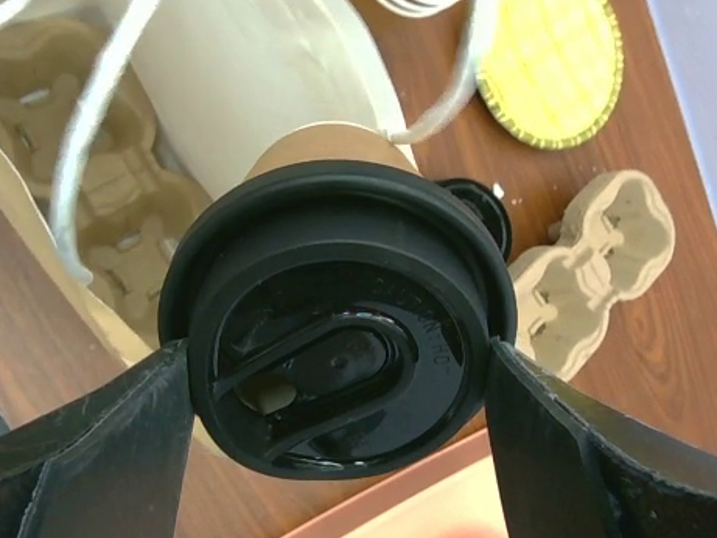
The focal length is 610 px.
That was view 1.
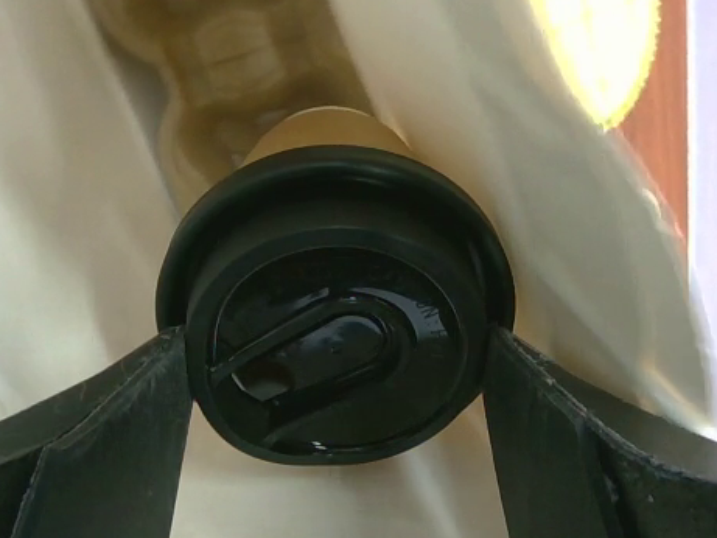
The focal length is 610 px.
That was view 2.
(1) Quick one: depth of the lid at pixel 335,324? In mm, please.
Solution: 138
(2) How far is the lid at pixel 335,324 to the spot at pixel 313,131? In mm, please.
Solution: 71
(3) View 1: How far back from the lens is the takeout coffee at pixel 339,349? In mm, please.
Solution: 142
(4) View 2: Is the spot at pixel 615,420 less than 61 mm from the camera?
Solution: no
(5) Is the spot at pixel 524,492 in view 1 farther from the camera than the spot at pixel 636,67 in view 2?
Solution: no
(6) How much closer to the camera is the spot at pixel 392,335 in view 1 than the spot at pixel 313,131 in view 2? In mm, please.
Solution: 46
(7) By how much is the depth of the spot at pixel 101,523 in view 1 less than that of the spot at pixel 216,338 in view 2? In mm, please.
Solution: 56
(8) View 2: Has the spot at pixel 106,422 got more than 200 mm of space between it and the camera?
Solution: no
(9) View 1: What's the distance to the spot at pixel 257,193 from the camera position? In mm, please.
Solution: 132
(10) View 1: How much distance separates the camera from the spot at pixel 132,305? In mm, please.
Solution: 435
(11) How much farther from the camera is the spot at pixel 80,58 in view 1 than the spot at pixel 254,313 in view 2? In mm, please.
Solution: 274
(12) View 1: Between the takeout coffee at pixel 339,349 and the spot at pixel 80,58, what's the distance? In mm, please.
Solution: 363
